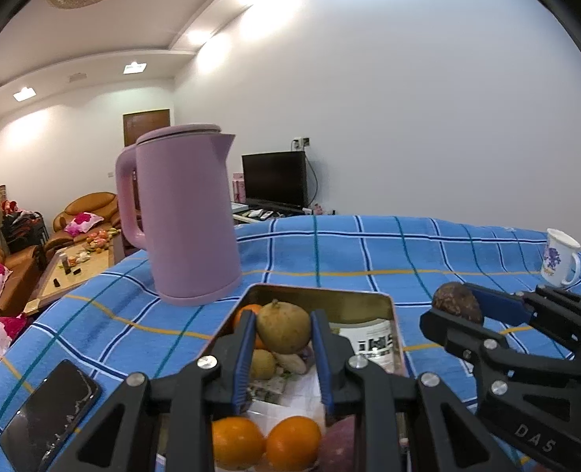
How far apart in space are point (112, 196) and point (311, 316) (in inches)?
157.40

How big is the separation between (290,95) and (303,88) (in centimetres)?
15.2

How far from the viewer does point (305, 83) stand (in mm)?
1694

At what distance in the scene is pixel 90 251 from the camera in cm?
141.6

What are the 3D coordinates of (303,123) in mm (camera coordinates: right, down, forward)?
(110, -923, 1826)

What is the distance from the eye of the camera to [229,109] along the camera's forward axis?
246.9 centimetres

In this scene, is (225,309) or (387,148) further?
(387,148)

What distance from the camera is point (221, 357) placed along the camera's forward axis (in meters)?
0.08

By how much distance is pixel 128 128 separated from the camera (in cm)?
314.6

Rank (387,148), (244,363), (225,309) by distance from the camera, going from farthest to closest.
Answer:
(387,148)
(225,309)
(244,363)

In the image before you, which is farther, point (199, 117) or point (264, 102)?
point (199, 117)

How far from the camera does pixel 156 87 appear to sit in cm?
328.4

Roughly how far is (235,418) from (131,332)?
0.19 metres

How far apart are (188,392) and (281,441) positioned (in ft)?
0.29

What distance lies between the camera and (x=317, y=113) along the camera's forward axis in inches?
67.27

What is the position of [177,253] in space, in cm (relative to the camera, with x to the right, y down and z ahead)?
(-14.2, 2.0, 27.8)

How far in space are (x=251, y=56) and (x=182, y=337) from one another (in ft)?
8.84

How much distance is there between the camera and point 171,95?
353.1cm

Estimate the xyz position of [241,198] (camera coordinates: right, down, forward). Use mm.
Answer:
(-515, -394, 2483)

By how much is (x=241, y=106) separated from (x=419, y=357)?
2681 mm

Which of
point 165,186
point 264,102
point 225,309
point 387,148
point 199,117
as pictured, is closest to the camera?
point 165,186

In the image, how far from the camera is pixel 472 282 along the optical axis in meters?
0.30
